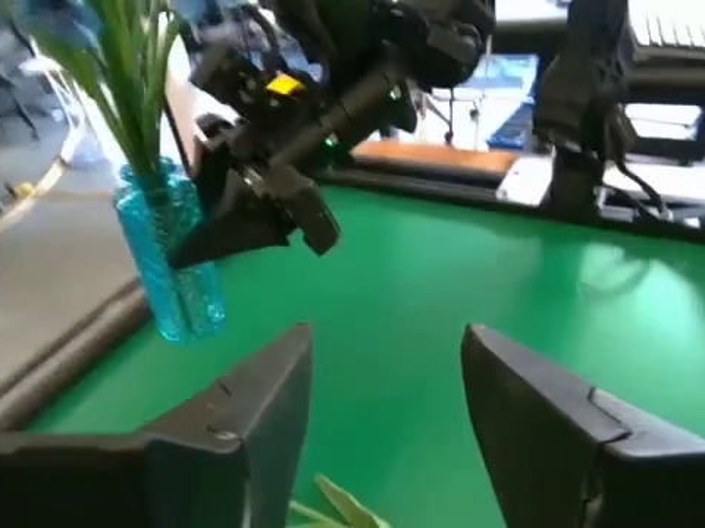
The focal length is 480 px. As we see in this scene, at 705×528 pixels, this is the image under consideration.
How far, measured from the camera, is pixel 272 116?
11.51 inches

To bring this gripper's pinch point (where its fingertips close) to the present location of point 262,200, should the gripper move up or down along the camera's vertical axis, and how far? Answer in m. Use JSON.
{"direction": "up", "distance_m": 0.057}

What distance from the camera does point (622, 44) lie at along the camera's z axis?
45.2 centimetres

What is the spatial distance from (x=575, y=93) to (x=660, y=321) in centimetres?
23.1

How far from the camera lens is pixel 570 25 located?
1.493 ft

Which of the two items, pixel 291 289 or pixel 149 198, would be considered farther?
pixel 291 289

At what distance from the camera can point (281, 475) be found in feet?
0.241

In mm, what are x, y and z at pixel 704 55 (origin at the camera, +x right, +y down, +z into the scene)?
(543, -323, 752)

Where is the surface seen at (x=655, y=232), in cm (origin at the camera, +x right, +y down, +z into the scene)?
(33.4, -3.5, 53.3)

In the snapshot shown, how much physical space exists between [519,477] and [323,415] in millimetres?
324

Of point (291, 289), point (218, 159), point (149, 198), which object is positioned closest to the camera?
point (149, 198)

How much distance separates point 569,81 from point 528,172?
18.7 cm

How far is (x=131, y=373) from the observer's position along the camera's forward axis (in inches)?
17.63

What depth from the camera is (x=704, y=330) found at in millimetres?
419

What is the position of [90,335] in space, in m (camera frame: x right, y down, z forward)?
(-0.270, 0.073, 0.477)

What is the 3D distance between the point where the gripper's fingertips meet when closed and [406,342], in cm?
34.2

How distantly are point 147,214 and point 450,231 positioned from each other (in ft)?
1.286

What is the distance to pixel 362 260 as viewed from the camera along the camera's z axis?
0.561 m

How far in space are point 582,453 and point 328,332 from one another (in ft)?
1.344

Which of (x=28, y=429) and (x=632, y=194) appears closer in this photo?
(x=28, y=429)

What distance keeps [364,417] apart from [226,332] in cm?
17.9

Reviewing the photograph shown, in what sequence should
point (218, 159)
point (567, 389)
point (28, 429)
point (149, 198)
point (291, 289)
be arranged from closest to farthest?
1. point (567, 389)
2. point (149, 198)
3. point (218, 159)
4. point (28, 429)
5. point (291, 289)

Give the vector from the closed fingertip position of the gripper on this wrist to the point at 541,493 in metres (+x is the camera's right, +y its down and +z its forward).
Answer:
(0.022, 0.014, -0.038)

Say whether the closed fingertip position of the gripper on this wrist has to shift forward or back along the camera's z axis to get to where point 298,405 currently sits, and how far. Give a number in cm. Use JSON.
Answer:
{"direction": "back", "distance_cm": 2.0}

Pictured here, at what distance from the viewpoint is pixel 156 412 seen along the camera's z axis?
40.4 cm

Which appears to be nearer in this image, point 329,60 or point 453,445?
point 329,60

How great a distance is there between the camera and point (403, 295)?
500 millimetres
